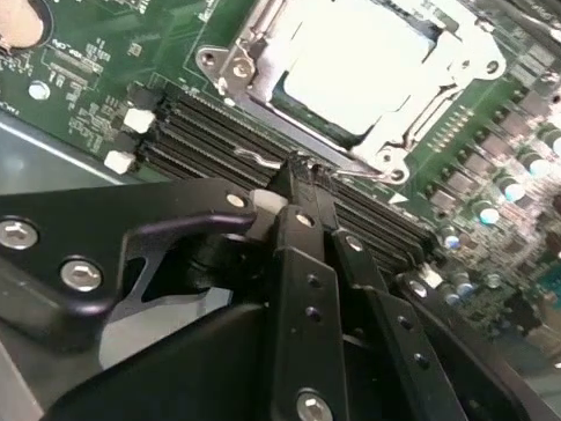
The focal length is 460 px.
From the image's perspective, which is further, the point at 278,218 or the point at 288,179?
the point at 288,179

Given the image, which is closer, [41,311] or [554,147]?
[41,311]

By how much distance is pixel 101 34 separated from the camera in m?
0.17

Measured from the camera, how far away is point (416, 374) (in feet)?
0.26

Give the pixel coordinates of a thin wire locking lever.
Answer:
[354,172]

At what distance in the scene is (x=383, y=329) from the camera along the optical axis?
0.09 metres

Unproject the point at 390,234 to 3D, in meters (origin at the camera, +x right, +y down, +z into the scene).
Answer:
(0.052, 0.011, 0.219)

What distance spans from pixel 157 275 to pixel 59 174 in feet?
0.34

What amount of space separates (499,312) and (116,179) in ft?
0.68

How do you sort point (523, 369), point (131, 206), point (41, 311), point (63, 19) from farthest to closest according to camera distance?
point (523, 369), point (63, 19), point (131, 206), point (41, 311)

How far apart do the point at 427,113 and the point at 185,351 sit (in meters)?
0.15

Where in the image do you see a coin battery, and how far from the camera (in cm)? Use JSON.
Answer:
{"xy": [13, 16], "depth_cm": 16.0}

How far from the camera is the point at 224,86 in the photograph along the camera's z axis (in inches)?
6.95

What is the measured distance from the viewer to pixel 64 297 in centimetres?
6.4

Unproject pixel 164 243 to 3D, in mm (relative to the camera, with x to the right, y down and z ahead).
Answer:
(-24, 7, 93)

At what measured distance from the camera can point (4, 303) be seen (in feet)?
0.21

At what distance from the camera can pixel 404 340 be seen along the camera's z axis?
0.09 meters

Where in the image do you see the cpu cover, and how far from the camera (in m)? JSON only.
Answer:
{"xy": [244, 44], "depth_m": 0.167}

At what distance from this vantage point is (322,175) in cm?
15.7

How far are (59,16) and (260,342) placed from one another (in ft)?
0.49
